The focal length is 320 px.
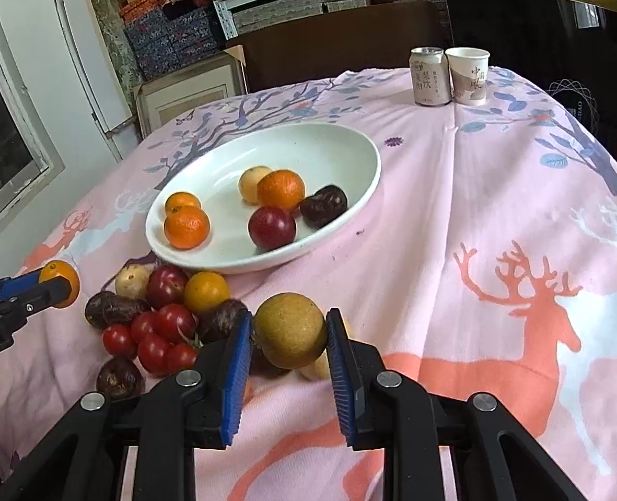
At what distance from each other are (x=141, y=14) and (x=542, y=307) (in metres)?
1.894

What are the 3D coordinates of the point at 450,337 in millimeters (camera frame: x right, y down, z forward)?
(89, 55, 183)

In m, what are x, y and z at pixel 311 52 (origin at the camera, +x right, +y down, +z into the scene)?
(0.020, -0.795, 1.122)

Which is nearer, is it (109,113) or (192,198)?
(192,198)

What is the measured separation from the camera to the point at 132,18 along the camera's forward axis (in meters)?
1.178

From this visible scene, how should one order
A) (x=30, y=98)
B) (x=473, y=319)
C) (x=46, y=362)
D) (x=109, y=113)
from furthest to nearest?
(x=109, y=113)
(x=30, y=98)
(x=46, y=362)
(x=473, y=319)

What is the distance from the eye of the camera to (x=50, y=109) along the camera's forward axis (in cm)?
98.5

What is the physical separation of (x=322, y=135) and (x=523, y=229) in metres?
0.260

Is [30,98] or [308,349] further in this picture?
[30,98]

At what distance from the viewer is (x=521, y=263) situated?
0.680ft

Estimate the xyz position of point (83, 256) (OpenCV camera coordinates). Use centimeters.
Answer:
(-30.7, 1.1, 36.3)

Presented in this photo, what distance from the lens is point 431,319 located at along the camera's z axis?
0.196 meters

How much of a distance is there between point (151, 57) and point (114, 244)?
4.973ft

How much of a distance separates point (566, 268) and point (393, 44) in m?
1.163

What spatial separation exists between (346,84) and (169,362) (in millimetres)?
607

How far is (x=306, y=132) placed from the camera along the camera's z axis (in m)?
0.398

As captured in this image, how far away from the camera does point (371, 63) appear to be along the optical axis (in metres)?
1.094

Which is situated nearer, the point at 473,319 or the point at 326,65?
the point at 473,319

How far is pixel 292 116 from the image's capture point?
544mm

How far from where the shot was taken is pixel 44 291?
0.165 metres

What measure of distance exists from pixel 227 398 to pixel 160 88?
5.414 feet

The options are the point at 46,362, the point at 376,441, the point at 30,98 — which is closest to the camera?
the point at 376,441

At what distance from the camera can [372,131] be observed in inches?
16.68
